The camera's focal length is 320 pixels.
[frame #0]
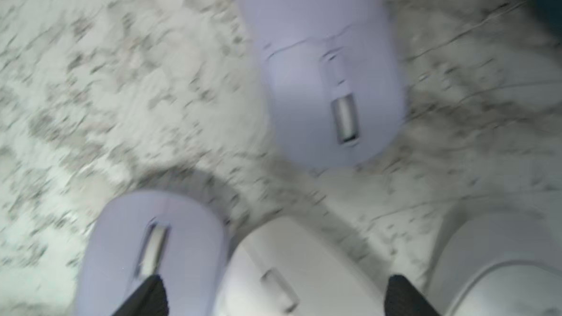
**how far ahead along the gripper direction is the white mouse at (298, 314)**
2.3 centimetres

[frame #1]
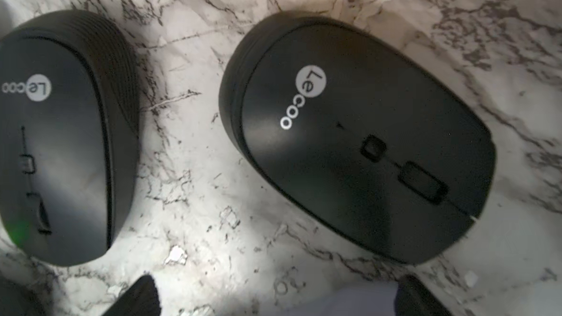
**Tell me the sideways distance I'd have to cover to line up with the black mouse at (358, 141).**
right 2.2 centimetres

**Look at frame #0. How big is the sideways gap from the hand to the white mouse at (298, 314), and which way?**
right 0.7 centimetres

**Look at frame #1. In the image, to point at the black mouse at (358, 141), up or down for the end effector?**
up

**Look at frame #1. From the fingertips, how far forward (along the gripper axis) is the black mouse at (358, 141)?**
2.0 centimetres

